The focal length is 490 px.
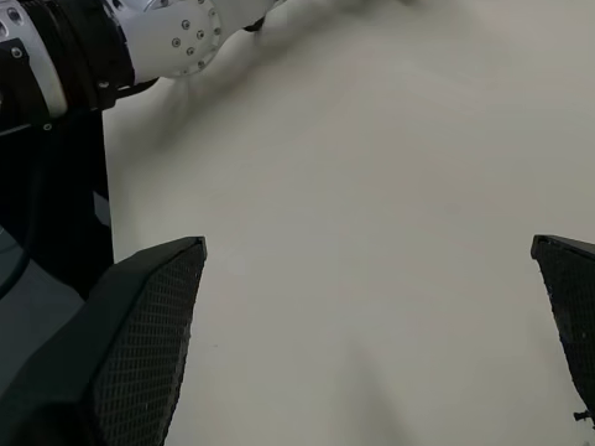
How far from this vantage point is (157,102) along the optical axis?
1.219ft

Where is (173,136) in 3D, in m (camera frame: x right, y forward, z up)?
(-0.087, 0.345, 0.061)

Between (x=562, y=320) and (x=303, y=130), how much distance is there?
237 millimetres

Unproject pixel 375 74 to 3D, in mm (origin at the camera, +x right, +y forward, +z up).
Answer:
(51, 318, 98)

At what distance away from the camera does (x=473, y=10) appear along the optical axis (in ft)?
1.067

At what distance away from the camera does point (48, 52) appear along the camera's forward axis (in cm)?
26.7

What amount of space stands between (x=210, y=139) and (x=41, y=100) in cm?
10.3

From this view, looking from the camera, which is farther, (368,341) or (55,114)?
(55,114)

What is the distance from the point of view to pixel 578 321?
0.276 ft

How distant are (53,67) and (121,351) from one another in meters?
0.254

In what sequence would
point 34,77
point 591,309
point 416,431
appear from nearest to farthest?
point 591,309, point 416,431, point 34,77

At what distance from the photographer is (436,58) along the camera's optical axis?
0.310 meters

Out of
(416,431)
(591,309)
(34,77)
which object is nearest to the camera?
(591,309)

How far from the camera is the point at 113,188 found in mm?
337

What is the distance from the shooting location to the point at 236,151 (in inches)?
12.47

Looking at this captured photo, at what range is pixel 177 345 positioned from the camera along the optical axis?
3.33 inches

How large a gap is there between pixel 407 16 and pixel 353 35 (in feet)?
0.134

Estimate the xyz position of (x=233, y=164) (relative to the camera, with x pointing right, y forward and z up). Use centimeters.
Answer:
(-4.1, 31.2, 3.7)

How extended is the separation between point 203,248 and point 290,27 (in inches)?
12.28

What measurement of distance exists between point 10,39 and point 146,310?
0.248 m

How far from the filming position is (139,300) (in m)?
0.071

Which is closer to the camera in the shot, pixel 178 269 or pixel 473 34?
pixel 178 269

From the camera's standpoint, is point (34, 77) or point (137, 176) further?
point (137, 176)
